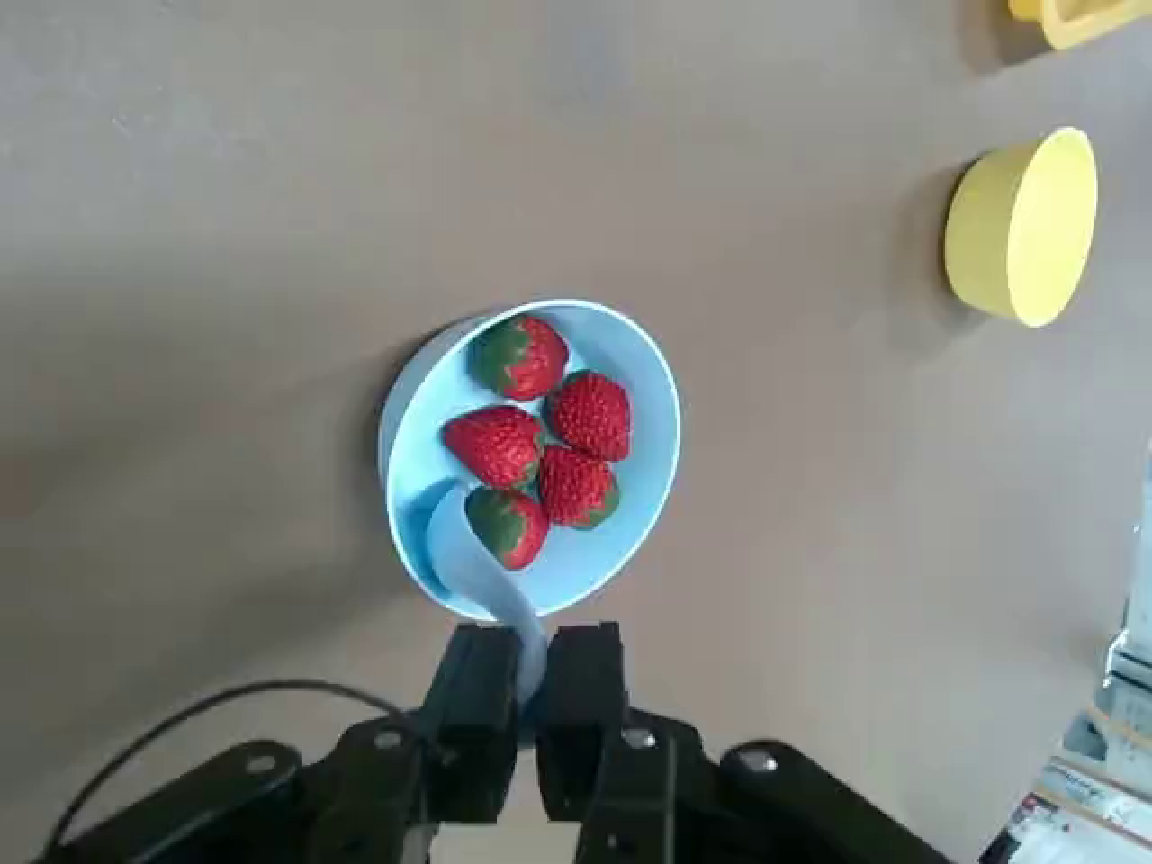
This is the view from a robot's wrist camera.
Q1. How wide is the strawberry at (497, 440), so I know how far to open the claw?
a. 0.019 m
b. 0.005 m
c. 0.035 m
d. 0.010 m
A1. c

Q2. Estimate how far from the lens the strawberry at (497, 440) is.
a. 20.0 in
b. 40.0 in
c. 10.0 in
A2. c

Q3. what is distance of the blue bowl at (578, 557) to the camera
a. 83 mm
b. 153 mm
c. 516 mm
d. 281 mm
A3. d

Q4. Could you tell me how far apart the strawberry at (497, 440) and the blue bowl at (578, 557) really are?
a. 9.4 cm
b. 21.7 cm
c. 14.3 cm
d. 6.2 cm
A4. d

